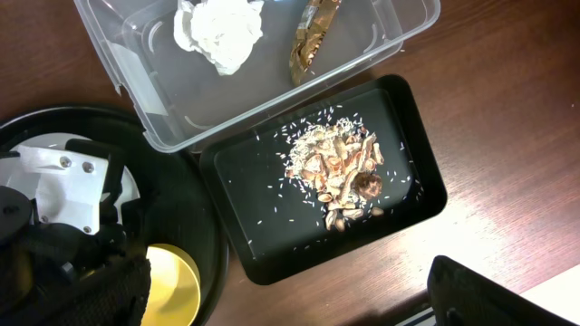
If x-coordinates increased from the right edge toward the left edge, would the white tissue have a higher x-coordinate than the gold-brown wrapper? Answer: yes
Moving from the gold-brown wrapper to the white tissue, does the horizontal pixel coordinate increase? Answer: no
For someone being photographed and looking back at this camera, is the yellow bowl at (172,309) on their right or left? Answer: right
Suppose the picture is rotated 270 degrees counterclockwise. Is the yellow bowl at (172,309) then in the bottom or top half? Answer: top
